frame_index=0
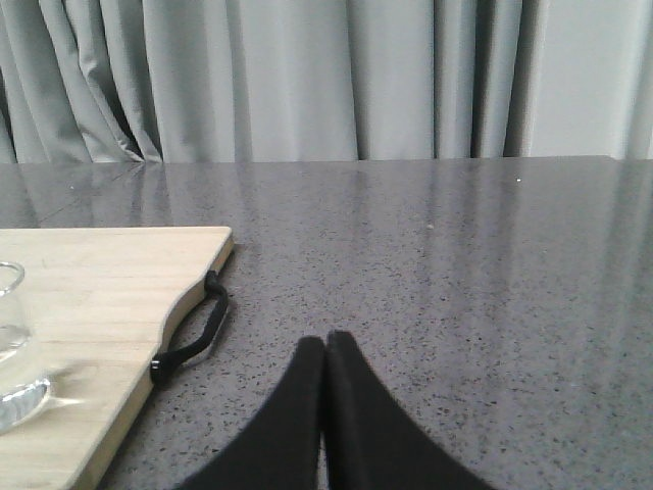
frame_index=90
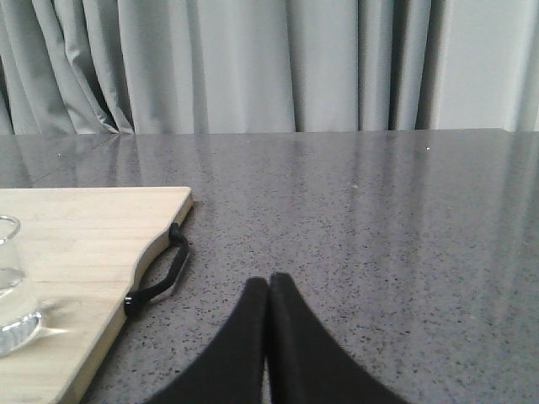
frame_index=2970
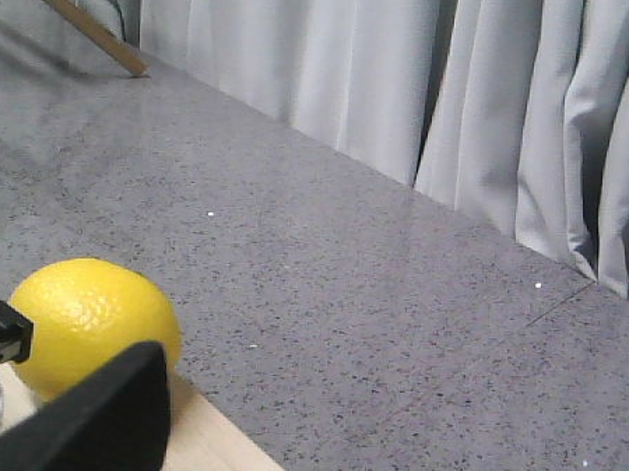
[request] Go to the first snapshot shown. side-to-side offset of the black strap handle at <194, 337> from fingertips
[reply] 3.2 in to the left.
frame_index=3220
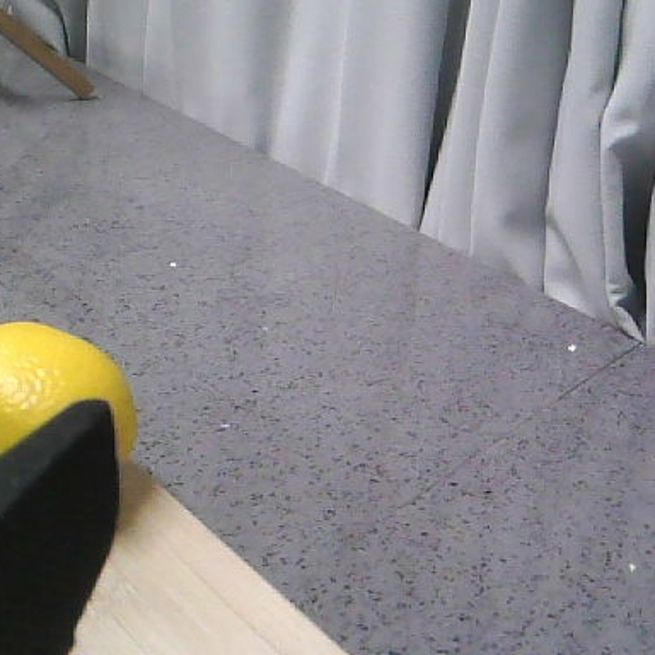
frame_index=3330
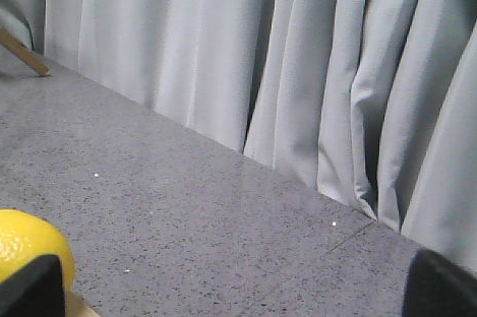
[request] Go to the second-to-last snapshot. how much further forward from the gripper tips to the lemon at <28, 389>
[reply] About 6.3 in along the axis.
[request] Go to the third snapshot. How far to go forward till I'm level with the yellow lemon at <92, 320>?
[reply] About 6.2 in along the axis.
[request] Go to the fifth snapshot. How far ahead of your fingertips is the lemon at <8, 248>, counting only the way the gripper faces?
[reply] Close to 6.3 in.
